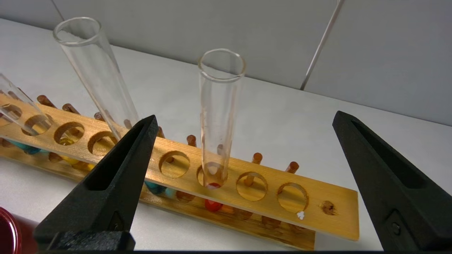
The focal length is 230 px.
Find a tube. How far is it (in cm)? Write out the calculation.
Position in the image: (79, 32)
Opposite edges: (83, 85), (117, 64)
Size in the image = sqrt((117 - 83)^2 + (85 - 64)^2) = 40 px
Physical size: about 1.7 cm
Depth = focal length * physical size / size in the image = 230 * 1.7 / 40 = 9.8 cm
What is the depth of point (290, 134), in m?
0.298
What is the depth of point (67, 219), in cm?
6.6
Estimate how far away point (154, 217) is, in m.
0.231
